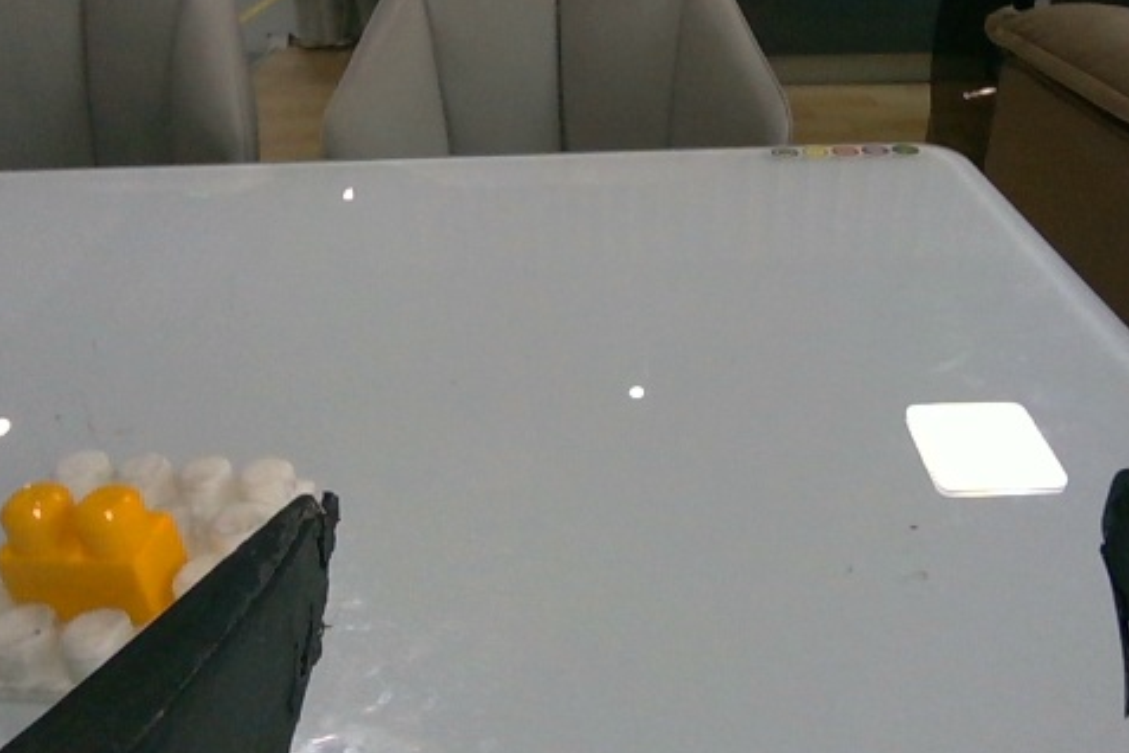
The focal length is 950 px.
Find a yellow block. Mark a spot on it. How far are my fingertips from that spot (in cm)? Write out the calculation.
Where the fingertips would meet: pixel (673, 502), depth ~ 10.0 cm
Yellow block: pixel (79, 545), depth ~ 38.4 cm
Ahead = object depth - fingertip depth = 38.4 - 10.0 = 28.4 cm
Right of the fingertips ~ -22.2 cm
Down from the fingertips ~ 8.2 cm
Straight-line distance = sqrt(ahead**2 + right**2 + down**2) = sqrt(28.4**2 + (-22.2)**2 + 8.2**2) = 37.0 cm
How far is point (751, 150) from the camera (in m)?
0.899
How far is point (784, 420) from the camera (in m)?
0.542
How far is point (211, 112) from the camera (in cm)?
98.2
